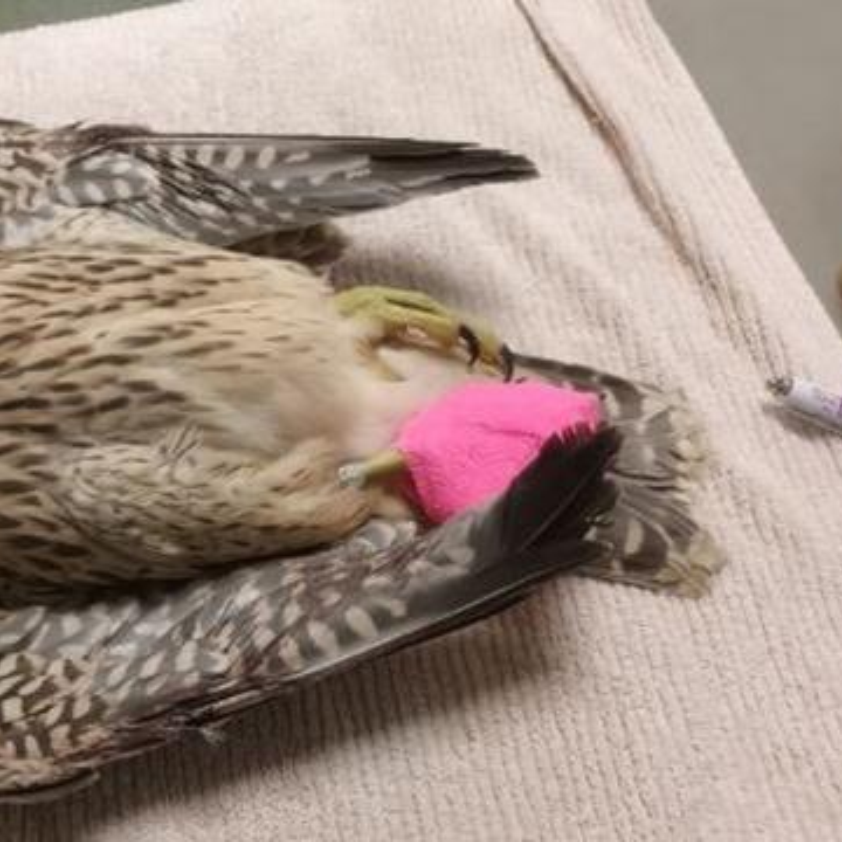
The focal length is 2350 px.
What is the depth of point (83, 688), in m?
0.783
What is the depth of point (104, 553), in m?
0.805
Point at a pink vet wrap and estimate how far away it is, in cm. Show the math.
Pixel: (485, 440)
Endpoints: (410, 478), (595, 396)
Span in the image = √((595 - 410)² + (478 - 396)²) = 202 px
True span ≈ 6.9 cm
Depth = focal length · true span / span in the image = 2350 · 6.9 / 202 = 80.3 cm
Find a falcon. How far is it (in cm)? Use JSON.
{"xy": [94, 447], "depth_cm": 80.2}
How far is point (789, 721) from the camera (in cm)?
83.6
